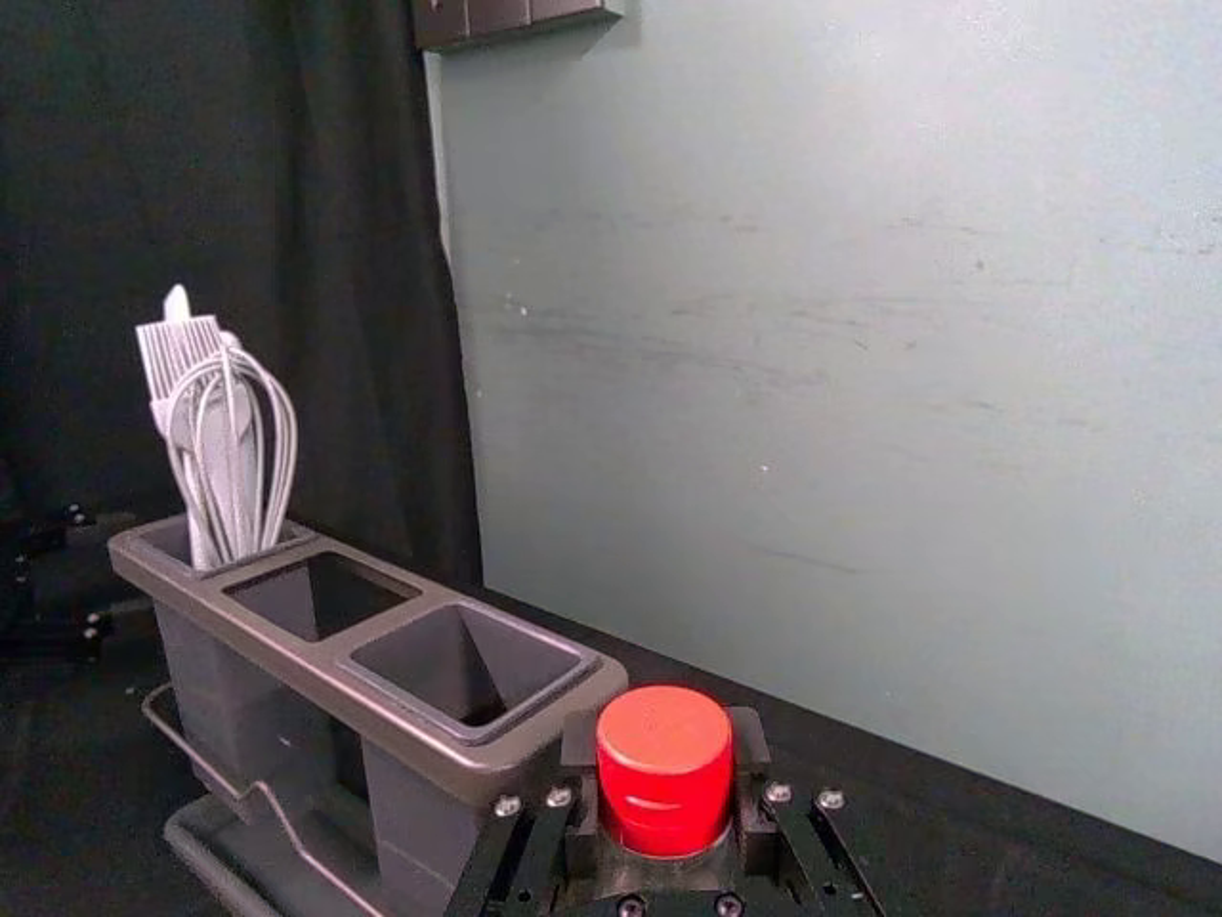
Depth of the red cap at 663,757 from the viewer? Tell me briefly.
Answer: Somewhere near 0.137 m.
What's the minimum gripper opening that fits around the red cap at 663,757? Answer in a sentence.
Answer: That'd be about 0.026 m.
